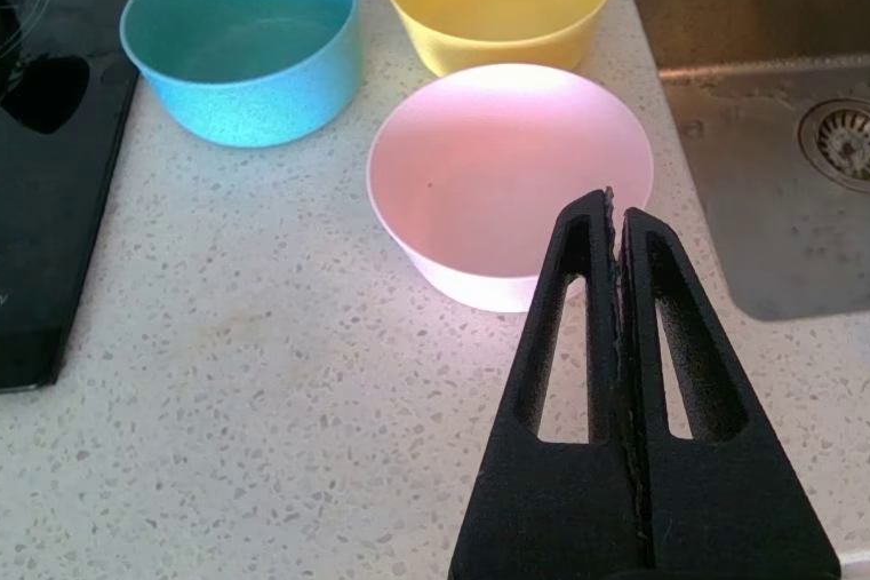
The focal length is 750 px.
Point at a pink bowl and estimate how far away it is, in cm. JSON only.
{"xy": [507, 137], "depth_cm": 36.9}
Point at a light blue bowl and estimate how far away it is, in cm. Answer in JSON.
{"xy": [238, 26], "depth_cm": 41.9}
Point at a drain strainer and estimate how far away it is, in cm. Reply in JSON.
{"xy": [862, 143], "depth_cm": 71.4}
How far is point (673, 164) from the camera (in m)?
0.387
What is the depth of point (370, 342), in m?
0.323
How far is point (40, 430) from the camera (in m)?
0.296
